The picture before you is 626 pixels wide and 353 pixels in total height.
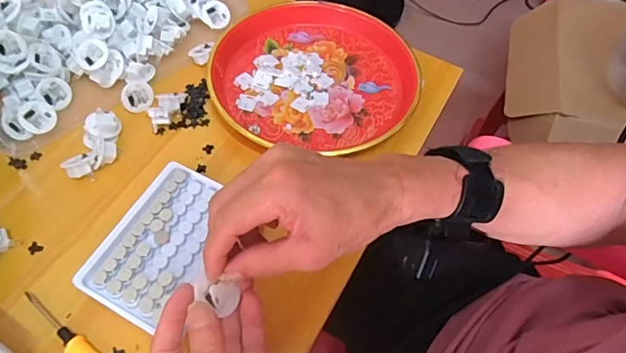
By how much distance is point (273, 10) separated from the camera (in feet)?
1.79

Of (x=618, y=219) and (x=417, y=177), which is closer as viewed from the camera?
(x=417, y=177)

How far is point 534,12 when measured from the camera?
0.71 metres

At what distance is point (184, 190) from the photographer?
1.357 ft

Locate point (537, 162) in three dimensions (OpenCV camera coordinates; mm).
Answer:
(168, -11, 365)

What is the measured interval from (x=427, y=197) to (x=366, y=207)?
0.159ft

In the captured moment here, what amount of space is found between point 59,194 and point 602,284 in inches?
19.89

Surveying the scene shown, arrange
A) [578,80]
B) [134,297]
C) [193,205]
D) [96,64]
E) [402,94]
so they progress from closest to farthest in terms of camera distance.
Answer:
[134,297] < [193,205] < [96,64] < [402,94] < [578,80]

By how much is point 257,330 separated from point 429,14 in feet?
3.84

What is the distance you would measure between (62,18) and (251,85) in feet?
0.68

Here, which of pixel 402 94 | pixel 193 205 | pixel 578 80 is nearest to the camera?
pixel 193 205

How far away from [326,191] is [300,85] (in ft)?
0.81

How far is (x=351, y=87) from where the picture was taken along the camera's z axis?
51.7 cm

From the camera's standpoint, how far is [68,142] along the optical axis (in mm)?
452

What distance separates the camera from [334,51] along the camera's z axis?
1.784 ft

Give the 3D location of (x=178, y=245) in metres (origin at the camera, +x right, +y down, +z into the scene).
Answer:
(-0.112, 0.056, 0.390)

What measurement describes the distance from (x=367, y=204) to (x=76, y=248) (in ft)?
0.87

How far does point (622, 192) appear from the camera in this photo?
359 mm

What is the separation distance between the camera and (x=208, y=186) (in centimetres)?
42.1

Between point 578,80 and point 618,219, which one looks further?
point 578,80

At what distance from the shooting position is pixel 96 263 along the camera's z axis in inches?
14.58

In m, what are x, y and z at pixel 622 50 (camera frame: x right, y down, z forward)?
(0.413, -0.170, 0.647)
